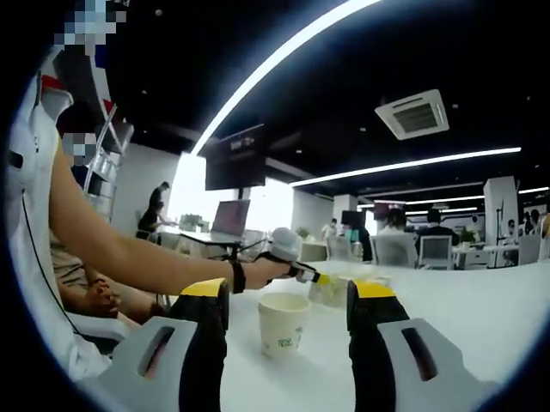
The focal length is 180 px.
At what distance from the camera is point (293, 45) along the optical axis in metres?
1.295

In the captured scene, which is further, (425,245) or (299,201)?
(299,201)

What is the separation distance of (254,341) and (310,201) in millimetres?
6200

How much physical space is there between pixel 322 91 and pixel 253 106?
3.909 feet

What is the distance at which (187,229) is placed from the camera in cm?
272.2

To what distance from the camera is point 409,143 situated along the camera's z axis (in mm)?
2788

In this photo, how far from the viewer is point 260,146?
3.211 ft

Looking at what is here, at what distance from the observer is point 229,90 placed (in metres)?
2.368

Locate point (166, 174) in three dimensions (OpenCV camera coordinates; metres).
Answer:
(-3.212, -0.687, 4.117)

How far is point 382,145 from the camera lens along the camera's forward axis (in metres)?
3.135

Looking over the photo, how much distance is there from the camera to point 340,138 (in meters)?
3.287

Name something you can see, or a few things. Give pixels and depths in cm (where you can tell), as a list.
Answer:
- table [481, 327]
- single upright cup [284, 327]: 18.9 cm

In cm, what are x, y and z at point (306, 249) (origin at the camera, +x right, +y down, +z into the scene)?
(50.8, 119.6, 429.0)

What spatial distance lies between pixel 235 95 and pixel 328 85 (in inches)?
50.27

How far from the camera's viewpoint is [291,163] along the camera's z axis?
4842 millimetres

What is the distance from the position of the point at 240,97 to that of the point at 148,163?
11.218 ft

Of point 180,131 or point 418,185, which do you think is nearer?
point 180,131

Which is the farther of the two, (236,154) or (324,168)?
(324,168)
